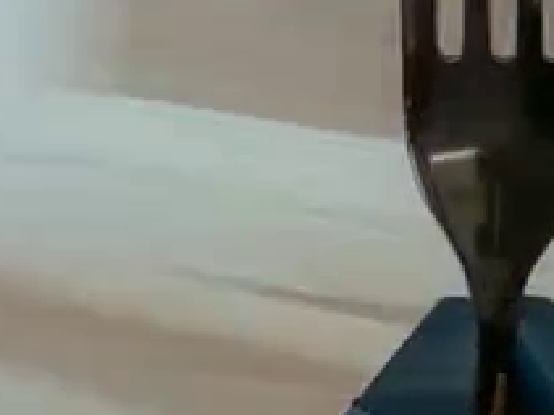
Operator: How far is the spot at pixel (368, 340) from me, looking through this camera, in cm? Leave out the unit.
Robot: 20.4
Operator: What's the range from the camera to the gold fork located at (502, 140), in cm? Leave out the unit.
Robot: 9.5
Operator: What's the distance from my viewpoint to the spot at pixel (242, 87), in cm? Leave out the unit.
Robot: 20.2
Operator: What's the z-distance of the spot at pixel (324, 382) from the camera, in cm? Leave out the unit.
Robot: 21.3
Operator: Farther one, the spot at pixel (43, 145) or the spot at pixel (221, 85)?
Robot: spot at pixel (43, 145)
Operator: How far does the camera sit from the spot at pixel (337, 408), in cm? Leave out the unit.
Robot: 21.4
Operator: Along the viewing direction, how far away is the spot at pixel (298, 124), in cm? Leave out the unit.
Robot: 19.8
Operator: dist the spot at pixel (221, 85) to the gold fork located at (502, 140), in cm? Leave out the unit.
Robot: 11.8
